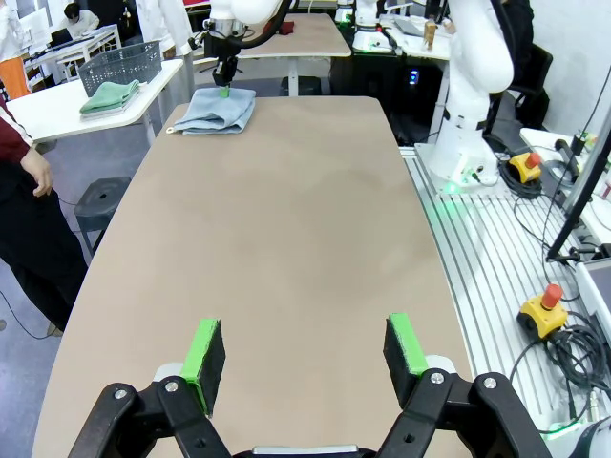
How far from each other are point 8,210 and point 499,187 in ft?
4.461

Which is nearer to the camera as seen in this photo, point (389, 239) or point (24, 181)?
point (389, 239)

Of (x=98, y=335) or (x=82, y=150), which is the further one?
(x=82, y=150)

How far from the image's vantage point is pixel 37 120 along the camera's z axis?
40.09 inches

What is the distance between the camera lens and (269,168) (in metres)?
0.708

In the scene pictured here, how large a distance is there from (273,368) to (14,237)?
84.8 cm

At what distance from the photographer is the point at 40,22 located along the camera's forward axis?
2.739 meters

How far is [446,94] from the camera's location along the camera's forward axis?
6.099 ft

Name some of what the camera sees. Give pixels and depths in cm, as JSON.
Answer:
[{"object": "basket", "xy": [118, 68], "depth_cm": 104.3}]

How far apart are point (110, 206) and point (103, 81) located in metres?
0.539

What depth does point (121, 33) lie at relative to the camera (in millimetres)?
3262

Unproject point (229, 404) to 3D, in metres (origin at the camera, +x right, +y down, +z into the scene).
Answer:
(-0.091, 0.206, 0.384)

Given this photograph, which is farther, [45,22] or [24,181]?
[45,22]

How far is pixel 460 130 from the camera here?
30.95 inches

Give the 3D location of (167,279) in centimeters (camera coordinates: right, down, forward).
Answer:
(-21.4, 6.8, 51.4)

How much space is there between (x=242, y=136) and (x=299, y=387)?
1.966 ft

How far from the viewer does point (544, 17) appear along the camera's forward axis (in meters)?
2.154

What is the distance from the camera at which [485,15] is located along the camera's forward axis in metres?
0.533
